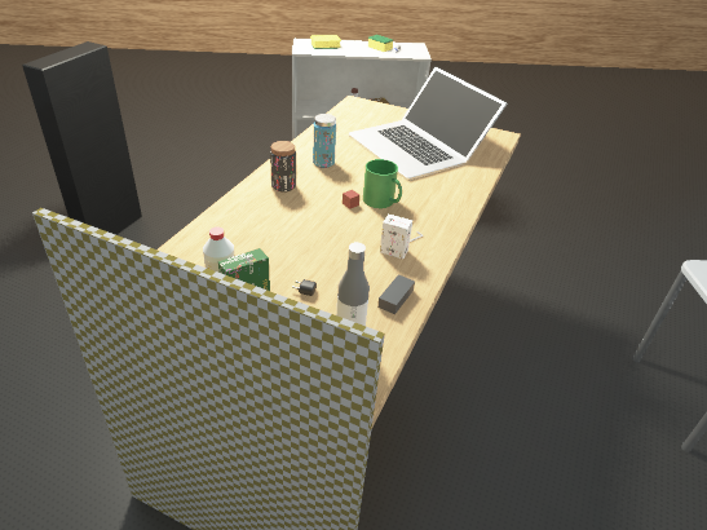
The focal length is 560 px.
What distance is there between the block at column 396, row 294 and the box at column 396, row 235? roughly 0.17 meters
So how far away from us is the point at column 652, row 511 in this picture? roughly 1.68 meters
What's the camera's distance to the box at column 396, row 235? roughly 1.34 meters
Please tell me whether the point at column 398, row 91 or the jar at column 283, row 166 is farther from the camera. the point at column 398, row 91
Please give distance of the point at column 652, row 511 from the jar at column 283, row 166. roughly 1.46 meters
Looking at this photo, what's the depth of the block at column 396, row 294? roughly 1.23 meters
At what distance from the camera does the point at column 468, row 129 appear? roughly 1.77 meters
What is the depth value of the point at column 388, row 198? roughly 1.53 meters
